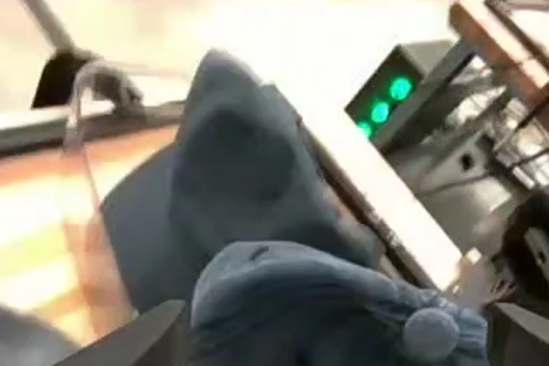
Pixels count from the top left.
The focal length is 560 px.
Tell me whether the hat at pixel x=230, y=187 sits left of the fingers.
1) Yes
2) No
1) Yes
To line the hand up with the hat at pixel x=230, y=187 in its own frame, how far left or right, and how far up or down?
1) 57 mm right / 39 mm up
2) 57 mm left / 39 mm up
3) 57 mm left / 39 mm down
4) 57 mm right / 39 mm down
3) 57 mm left / 39 mm down
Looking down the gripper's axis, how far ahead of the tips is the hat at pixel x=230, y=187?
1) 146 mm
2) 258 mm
2) 258 mm
